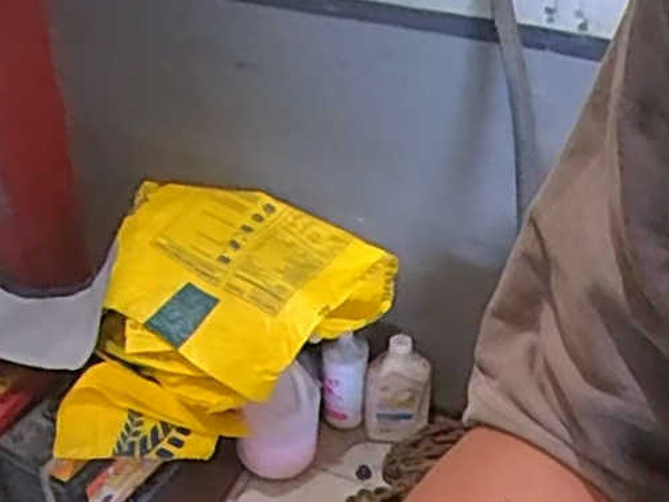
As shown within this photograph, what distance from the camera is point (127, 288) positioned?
147.3 centimetres

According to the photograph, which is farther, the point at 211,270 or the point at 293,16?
the point at 211,270

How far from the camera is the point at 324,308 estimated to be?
1.379 metres

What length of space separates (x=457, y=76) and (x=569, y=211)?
108.9 centimetres

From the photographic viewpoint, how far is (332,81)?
1.378 metres

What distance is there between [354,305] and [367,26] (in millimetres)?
460

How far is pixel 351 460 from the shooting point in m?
1.576

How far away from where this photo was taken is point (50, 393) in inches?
56.45

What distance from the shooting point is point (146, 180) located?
5.334 feet

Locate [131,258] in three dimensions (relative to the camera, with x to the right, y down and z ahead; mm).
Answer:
(-353, 13, 1505)

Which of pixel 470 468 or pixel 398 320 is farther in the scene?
pixel 398 320

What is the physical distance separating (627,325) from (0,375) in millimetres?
1351

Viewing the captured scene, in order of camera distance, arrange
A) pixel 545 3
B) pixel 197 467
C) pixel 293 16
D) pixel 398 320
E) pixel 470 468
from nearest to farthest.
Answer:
pixel 470 468, pixel 545 3, pixel 293 16, pixel 197 467, pixel 398 320

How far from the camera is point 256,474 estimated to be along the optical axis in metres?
1.512

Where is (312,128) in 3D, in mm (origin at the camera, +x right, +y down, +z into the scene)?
(-37, -205, 1454)

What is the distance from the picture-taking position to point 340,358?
1539 millimetres

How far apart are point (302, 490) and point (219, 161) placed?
1.974 ft

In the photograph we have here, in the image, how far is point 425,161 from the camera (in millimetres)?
1465

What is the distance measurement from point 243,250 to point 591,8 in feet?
2.233

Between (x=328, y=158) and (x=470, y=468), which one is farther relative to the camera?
(x=328, y=158)

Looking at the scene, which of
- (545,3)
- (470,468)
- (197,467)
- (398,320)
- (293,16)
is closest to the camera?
(470,468)

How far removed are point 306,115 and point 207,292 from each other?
0.338m

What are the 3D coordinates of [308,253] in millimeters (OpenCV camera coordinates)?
(-45, 3, 1493)
